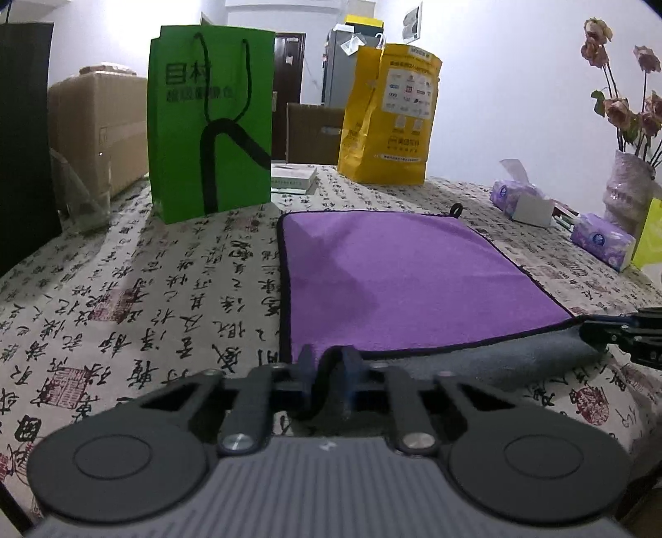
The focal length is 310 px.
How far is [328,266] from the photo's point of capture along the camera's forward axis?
294 millimetres

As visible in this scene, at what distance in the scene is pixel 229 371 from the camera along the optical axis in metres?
0.179

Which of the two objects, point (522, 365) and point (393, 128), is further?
point (393, 128)

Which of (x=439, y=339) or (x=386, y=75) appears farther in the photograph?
(x=386, y=75)

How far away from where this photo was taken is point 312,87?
384.0 cm

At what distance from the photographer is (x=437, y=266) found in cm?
31.7

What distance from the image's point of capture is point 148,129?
34.2 centimetres

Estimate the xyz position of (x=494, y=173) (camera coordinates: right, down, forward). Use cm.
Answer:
(73.9, -46.0, 118.7)

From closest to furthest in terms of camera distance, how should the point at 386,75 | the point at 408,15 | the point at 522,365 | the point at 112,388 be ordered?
the point at 112,388
the point at 522,365
the point at 386,75
the point at 408,15

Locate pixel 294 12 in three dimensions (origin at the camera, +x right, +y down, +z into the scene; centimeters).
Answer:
(-51.9, -395.1, 333.5)

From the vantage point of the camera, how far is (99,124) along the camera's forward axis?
1.090 feet

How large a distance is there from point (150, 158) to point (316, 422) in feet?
1.346

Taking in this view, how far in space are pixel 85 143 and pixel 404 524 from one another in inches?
20.79

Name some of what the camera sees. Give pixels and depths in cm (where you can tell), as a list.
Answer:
- green paper bag [209,120]: 34.2 cm
- cardboard box [99,124]: 33.4 cm
- flower vase [629,186]
- glass [83,195]
- yellow bag [387,116]: 54.3 cm

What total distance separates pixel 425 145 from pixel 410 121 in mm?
82

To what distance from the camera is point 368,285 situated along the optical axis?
0.897 feet

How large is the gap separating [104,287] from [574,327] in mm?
437

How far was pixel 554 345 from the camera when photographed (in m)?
0.189
